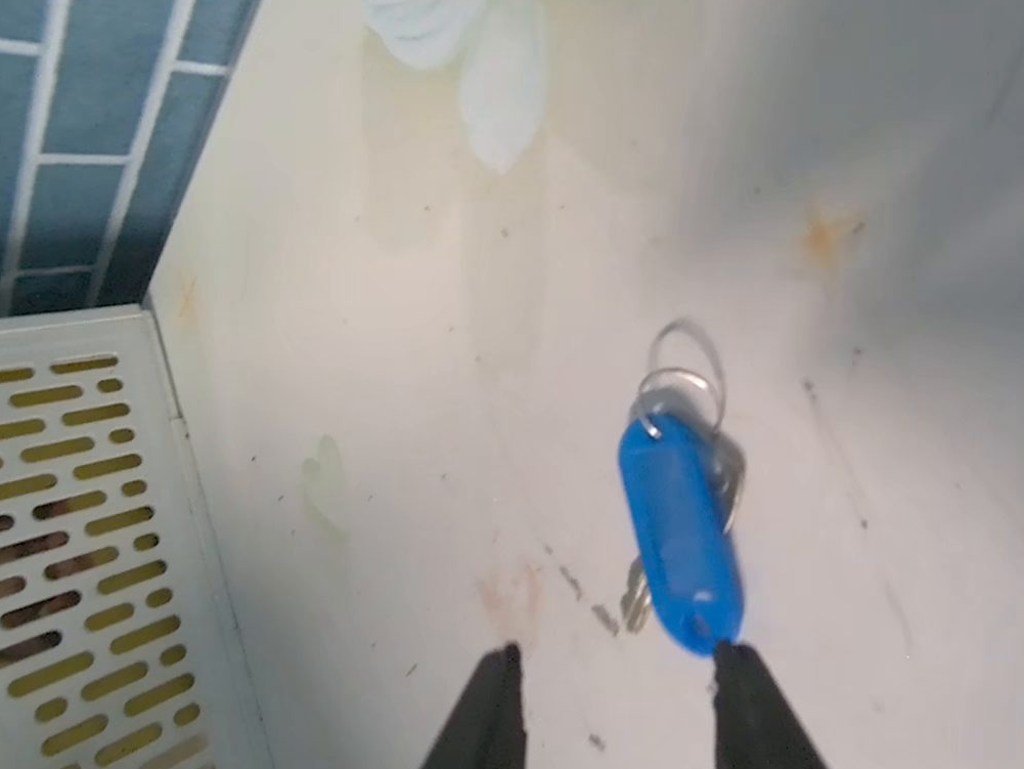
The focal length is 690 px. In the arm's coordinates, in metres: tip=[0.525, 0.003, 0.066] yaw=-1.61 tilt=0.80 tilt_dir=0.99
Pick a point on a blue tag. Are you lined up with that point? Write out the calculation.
Blue tag: at (675, 513)
Spot straight below the gripper: (786, 543)
Error right in the picture ≈ -0.022 m
Error up in the picture ≈ 0.001 m
Picture right, in the arm's axes = (cos(yaw), sin(yaw)) = (cos(-1.61), sin(-1.61)) = (-0.039, -0.999)
Picture up, in the arm's axes = (-sin(yaw), cos(yaw)) = (0.999, -0.039)
Move = error right × picture right + error up × picture up = -0.022 × (-0.039, -0.999) + 0.001 × (0.999, -0.039) = (0.002, 0.022) m
Goal = tip + move = (0.525, 0.003) + (0.002, 0.022) = (0.527, 0.025) m
Length of the move = √(0.002² + 0.022²) = 0.022 m
Lined up (within 0.02 m)? 0.022 ≥ 0.02, so no
